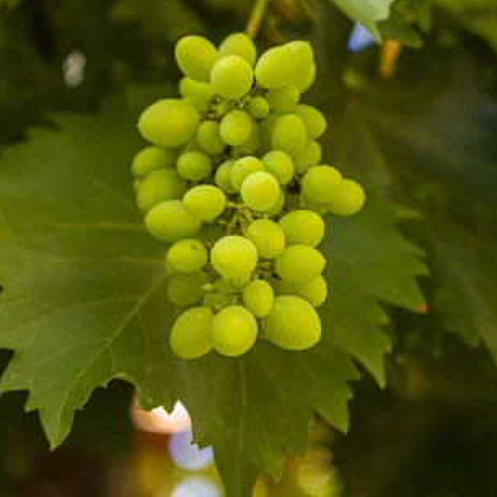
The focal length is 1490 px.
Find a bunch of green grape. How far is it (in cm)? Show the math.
Position in the image: (240, 196)
Opposite edges: (233, 36), (246, 349)
Apparent span = sqrt((246 - 233)^2 + (349 - 36)^2) = 313 px
Real span: about 11.2 cm
Depth = focal length * real span / apparent span = 1490 * 11.2 / 313 = 53.3 cm
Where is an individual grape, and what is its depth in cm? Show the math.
Position in the image: (292, 323)
Opposite edges: (272, 310), (316, 341)
Apparent span = sqrt((316 - 272)^2 + (341 - 310)^2) = 54 px
Real span: about 1.8 cm
Depth = focal length * real span / apparent span = 1490 * 1.8 / 54 = 49.7 cm
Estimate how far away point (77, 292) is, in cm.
56.4
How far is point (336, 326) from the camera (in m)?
0.577
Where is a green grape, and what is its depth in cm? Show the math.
Position in the image: (168, 123)
Opposite edges: (137, 127), (199, 119)
Apparent span = sqrt((199 - 137)^2 + (127 - 119)^2) = 63 px
Real span: about 2.3 cm
Depth = focal length * real span / apparent span = 1490 * 2.3 / 63 = 54.4 cm
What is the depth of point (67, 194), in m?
0.607
